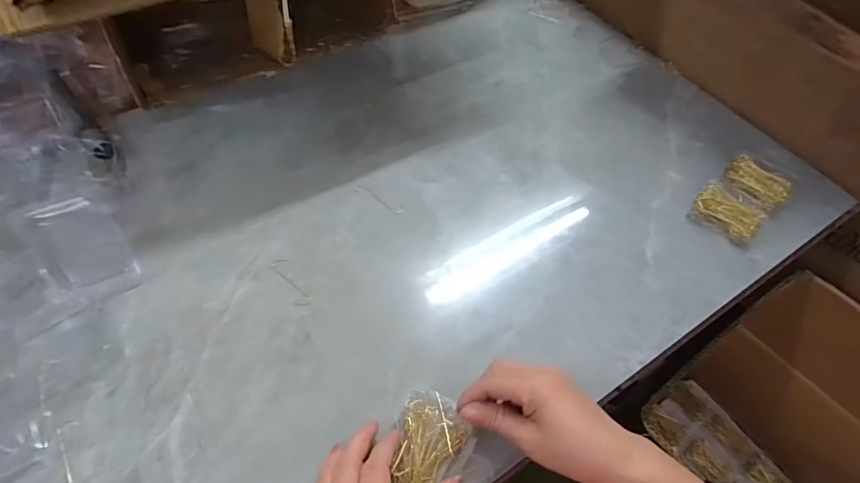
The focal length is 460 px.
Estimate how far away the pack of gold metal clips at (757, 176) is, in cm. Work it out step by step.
Endpoints: (730, 163), (788, 198)
Actual size ≈ 8.1 cm
Size in the image = √((788 - 730)² + (198 - 163)²) = 68 px
Distance from the camera = focal length × actual size / size in the image = 460 × 8.1 / 68 = 54.8 cm
